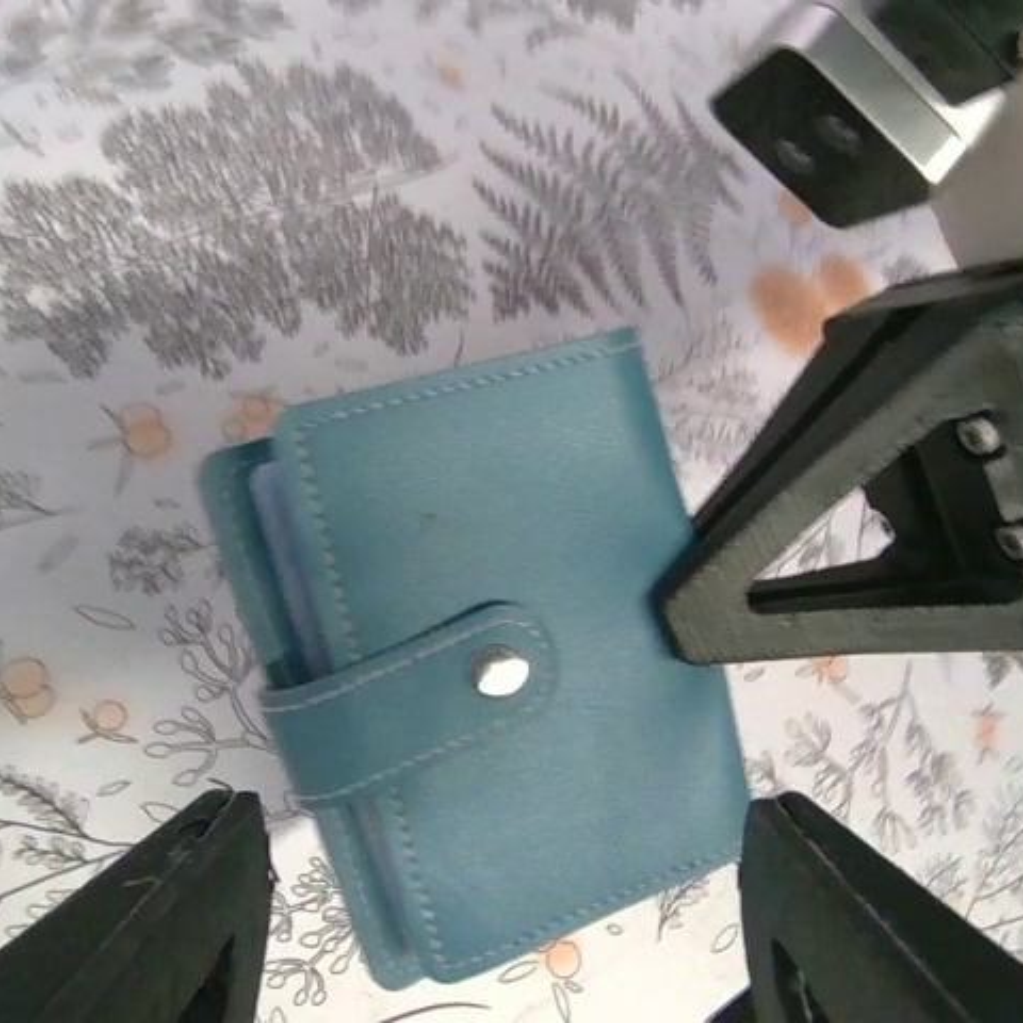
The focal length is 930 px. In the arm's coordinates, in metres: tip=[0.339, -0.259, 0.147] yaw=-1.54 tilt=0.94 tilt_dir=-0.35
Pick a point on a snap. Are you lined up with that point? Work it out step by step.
Snap: pixel (501, 674)
Spot straight below the gripper: (313, 870)
Gap right in the picture ≈ 0.023 m
Gap up in the picture ≈ 0.030 m
Picture right, in the arm's axes = (cos(yaw), sin(yaw)) = (cos(-1.54), sin(-1.54)) = (0.031, -1.000)
Picture up, in the arm's axes = (-sin(yaw), cos(yaw)) = (1.000, 0.031)
Move = gap right · picture right + gap up · picture up = 0.023 · (0.031, -1.000) + 0.030 · (1.000, 0.031) = (0.031, -0.022) m
New position = tip + move = (0.339, -0.259) + (0.031, -0.022) = (0.370, -0.281) m
Length of the move = √(0.031² + (-0.022)²) = 0.038 m
Lined up (within 0.02 m)? 0.038 ≥ 0.02, so no
